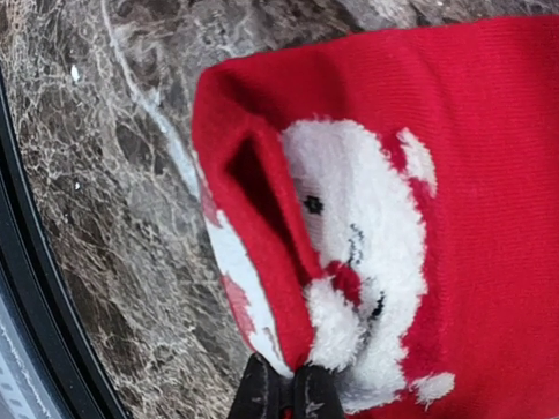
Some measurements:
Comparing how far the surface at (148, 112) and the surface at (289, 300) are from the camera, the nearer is the surface at (289, 300).
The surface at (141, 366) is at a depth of 11.8 cm.
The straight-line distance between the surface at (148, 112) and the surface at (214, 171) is 4.0 cm.
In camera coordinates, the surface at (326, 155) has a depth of 7.3 cm.
